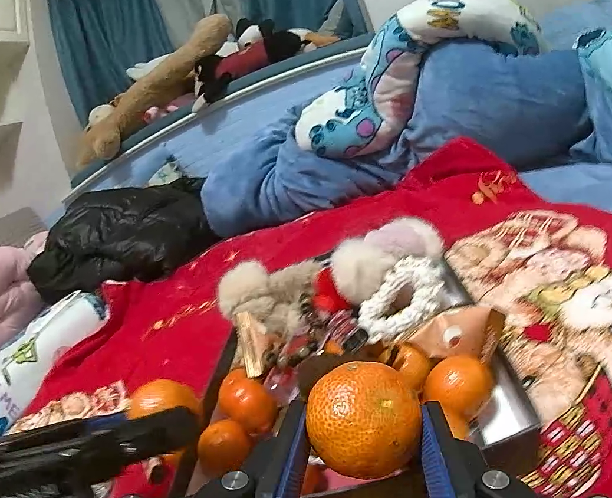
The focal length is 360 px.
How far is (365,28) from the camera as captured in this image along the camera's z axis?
128.0 centimetres

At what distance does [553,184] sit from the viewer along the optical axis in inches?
17.77

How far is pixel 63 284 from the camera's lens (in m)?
1.029

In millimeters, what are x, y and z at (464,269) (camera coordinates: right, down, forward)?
(155, 17, 333)

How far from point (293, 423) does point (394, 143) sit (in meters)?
0.721

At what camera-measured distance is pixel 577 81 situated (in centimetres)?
46.8

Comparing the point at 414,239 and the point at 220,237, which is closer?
the point at 414,239

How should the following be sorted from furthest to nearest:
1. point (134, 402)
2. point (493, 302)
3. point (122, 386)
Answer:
point (122, 386)
point (493, 302)
point (134, 402)

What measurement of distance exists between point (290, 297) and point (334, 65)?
3.867 feet

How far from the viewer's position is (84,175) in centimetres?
145.4

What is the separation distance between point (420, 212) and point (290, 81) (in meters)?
0.988

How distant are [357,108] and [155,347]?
0.614 metres

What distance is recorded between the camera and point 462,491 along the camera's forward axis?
0.062m

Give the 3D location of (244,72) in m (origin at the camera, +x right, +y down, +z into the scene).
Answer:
(-0.253, -0.684, 1.278)

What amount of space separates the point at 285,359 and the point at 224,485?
0.190 m

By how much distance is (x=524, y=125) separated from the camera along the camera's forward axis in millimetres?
526

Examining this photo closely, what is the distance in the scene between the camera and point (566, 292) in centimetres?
23.0

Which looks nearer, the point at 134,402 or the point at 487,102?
the point at 134,402

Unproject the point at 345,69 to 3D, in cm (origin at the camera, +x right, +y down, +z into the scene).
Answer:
(11.9, -67.4, 123.7)

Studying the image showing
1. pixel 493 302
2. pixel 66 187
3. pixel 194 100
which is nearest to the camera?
pixel 493 302

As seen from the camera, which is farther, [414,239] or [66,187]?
[66,187]

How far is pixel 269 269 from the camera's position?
600 millimetres

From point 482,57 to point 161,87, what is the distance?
124.6 centimetres
